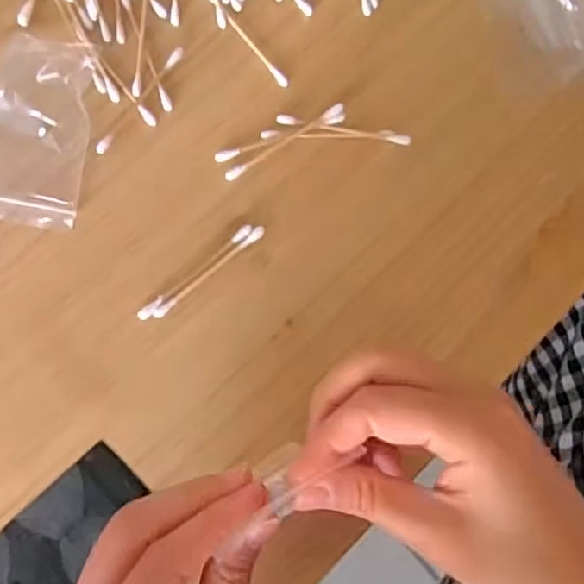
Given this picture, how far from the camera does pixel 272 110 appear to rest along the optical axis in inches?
13.54

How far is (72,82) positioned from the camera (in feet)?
1.081

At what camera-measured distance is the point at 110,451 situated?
12.79 inches

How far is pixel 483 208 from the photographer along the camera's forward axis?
354 mm

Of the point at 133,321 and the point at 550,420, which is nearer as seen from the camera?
the point at 133,321

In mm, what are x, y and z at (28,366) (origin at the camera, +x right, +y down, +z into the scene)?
(-132, 37, 325)

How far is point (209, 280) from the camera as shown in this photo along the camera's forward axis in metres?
0.334

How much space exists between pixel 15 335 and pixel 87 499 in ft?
0.290

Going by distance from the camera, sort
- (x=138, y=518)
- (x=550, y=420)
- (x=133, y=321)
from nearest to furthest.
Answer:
(x=138, y=518) < (x=133, y=321) < (x=550, y=420)

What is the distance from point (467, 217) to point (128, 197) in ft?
0.592

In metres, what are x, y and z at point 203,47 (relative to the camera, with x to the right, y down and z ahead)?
(-0.048, -0.133, 0.345)

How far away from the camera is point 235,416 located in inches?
13.19

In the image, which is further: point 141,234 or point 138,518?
point 141,234

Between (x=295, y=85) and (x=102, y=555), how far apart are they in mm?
243

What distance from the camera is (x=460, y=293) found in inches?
13.68

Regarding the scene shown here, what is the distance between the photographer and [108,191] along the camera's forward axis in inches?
13.10

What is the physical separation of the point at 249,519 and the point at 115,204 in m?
0.173

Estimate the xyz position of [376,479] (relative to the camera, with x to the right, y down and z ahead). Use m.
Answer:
(0.031, 0.070, 0.249)

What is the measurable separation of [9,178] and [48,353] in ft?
0.302

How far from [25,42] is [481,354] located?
285mm

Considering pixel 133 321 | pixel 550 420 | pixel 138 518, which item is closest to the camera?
pixel 138 518

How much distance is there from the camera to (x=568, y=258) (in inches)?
14.05

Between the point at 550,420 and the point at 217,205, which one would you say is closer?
the point at 217,205
